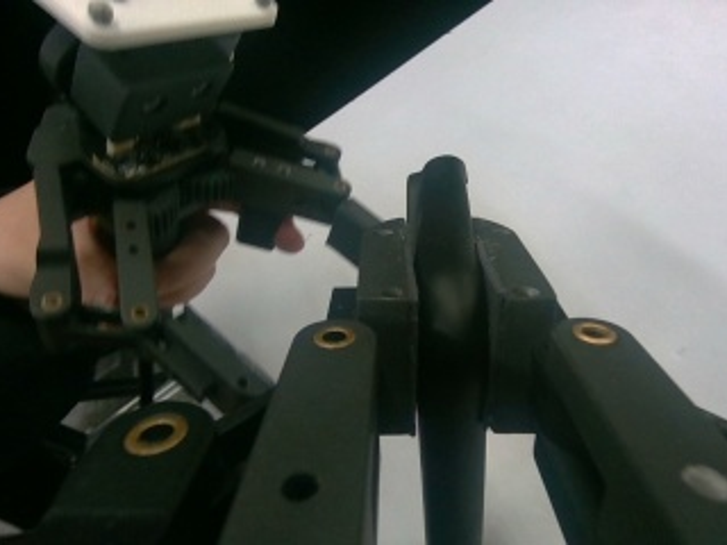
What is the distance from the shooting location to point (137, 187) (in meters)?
0.174

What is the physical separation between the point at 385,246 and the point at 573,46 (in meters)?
0.394

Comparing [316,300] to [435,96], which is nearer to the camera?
[316,300]

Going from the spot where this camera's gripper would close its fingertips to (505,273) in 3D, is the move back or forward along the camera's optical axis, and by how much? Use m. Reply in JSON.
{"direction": "back", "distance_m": 0.025}

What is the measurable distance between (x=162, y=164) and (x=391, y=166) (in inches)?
10.21

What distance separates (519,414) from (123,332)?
0.378ft

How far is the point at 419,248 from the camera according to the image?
9.7 cm

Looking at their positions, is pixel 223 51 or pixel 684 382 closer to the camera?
pixel 223 51

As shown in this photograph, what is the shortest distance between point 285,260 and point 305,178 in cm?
20.8

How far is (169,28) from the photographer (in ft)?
0.473

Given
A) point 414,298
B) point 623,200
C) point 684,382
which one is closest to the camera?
point 414,298

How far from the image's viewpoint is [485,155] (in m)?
0.369

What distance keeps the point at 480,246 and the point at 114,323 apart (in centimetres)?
11.1

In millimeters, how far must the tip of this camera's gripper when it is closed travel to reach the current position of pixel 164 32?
110

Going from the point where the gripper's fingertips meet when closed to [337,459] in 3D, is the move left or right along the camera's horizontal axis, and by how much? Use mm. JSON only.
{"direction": "left", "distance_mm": 20}

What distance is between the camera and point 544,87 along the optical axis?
1.271 feet

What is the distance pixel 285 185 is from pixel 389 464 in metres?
0.152

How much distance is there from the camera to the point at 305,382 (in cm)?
6.6

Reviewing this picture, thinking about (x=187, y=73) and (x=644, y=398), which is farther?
(x=187, y=73)

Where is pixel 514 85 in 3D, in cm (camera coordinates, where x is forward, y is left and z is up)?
(40.7, -12.8, 15.8)

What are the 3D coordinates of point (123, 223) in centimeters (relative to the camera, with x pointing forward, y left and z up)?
(16.7, 7.8, 1.6)

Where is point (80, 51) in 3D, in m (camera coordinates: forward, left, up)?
(0.151, 0.083, 0.065)

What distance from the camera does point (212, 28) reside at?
0.492 feet

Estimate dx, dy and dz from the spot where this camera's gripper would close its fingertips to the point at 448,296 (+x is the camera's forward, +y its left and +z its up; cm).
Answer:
(-2.7, 0.2, 0.2)

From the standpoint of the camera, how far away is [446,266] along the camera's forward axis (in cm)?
8.9

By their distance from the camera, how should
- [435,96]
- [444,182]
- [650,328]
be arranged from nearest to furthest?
[444,182]
[650,328]
[435,96]

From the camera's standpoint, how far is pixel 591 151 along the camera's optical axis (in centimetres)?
32.2
